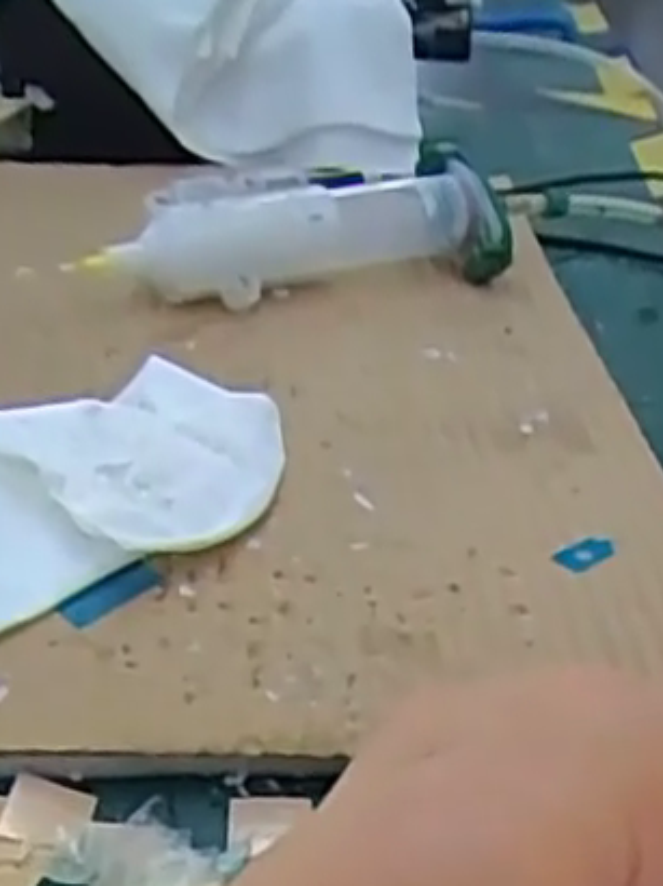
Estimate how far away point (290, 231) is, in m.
0.432
